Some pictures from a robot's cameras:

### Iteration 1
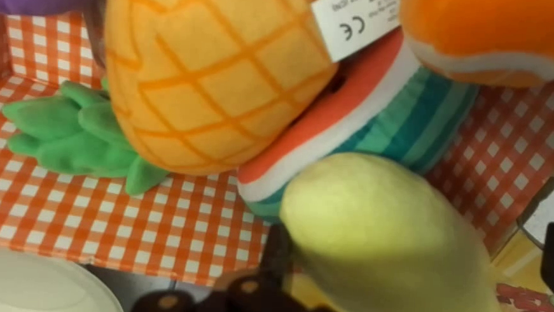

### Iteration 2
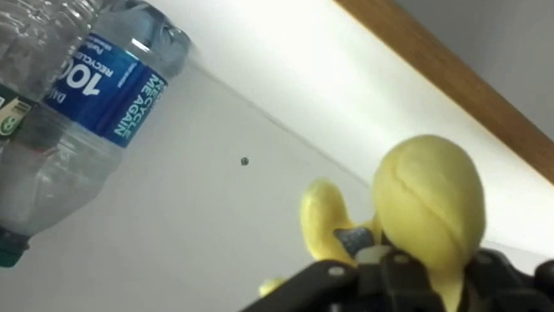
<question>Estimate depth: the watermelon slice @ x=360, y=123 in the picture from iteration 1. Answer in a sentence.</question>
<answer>Along the camera's viewing axis, the watermelon slice @ x=360, y=123 in the picture from iteration 1 is 148 millimeters out.</answer>
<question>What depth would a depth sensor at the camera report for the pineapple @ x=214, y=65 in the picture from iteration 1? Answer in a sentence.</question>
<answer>The distance between the camera and the pineapple @ x=214, y=65 in the picture from iteration 1 comes out to 144 millimeters.</answer>
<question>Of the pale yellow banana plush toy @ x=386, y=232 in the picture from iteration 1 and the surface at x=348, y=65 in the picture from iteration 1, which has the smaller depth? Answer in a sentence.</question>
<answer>Of the two, the pale yellow banana plush toy @ x=386, y=232 in the picture from iteration 1 and the surface at x=348, y=65 in the picture from iteration 1, the one nearest the camera is the pale yellow banana plush toy @ x=386, y=232 in the picture from iteration 1.</answer>
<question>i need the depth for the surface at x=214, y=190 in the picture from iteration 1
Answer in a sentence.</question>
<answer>From where the picture was taken, the surface at x=214, y=190 in the picture from iteration 1 is about 238 millimeters away.</answer>
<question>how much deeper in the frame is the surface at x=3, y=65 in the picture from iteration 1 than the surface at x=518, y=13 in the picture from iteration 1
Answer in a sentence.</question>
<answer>Along the viewing axis, the surface at x=3, y=65 in the picture from iteration 1 lies beyond the surface at x=518, y=13 in the picture from iteration 1 by 149 millimeters.</answer>
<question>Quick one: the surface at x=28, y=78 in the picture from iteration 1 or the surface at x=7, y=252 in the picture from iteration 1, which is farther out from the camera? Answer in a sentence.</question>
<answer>Of the surface at x=7, y=252 in the picture from iteration 1 and the surface at x=28, y=78 in the picture from iteration 1, the camera is farther from the surface at x=7, y=252 in the picture from iteration 1.</answer>
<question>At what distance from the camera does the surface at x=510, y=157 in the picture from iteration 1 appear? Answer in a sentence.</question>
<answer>The surface at x=510, y=157 in the picture from iteration 1 sits 185 millimeters from the camera.</answer>
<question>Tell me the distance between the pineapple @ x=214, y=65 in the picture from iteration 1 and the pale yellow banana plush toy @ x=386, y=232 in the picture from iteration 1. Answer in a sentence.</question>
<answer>Between the pineapple @ x=214, y=65 in the picture from iteration 1 and the pale yellow banana plush toy @ x=386, y=232 in the picture from iteration 1, the distance is 71 millimeters.</answer>
